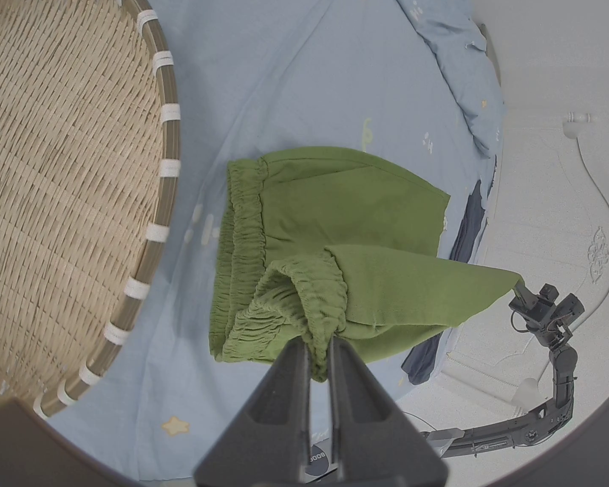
Compared with the spot at x=147, y=392, the spot at x=485, y=221 is farther from the lens by 0.624 m.
Of the spot at x=469, y=333 and the spot at x=150, y=94, the camera is closer to the spot at x=150, y=94.
From the lens, the spot at x=196, y=152 is about 0.158 m away.
From the spot at x=469, y=333 to the spot at x=147, y=392 it is 1.102 m.
Looking through the camera, the spot at x=352, y=93 is about 0.237 m away.
The camera is separated from the spot at x=386, y=160 by 0.305 m.
The distance separating the spot at x=485, y=221 and the spot at x=196, y=152 is roughly 1.097 m.
